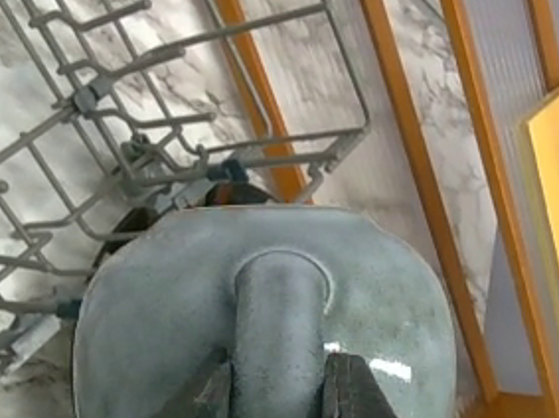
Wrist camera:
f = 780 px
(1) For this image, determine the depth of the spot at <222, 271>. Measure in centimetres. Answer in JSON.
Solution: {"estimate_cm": 16.3}
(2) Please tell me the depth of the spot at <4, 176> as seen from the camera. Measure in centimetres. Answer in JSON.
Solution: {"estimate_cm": 41.4}
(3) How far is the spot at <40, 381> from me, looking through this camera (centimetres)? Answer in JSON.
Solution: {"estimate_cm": 42.1}
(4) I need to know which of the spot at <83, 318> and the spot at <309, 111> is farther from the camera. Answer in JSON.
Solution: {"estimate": "spot at <309, 111>"}
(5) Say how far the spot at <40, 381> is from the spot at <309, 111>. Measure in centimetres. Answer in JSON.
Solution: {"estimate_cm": 29.1}
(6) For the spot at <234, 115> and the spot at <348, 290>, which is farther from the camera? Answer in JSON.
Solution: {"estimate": "spot at <234, 115>"}
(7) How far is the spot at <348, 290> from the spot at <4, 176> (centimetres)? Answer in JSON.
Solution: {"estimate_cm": 29.5}
